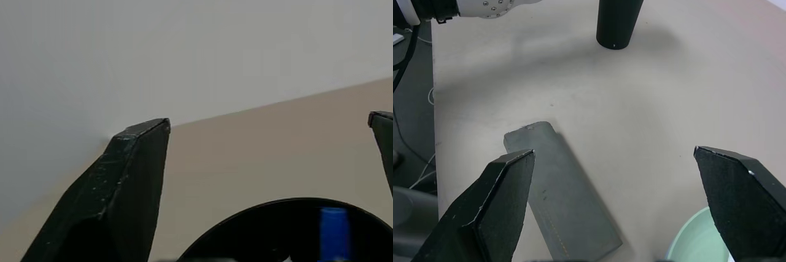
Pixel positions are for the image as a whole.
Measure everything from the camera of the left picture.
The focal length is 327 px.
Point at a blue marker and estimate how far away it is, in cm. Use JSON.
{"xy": [333, 232], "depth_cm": 20.5}
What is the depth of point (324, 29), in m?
0.535
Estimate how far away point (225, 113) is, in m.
0.621
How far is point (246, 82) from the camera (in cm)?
59.2
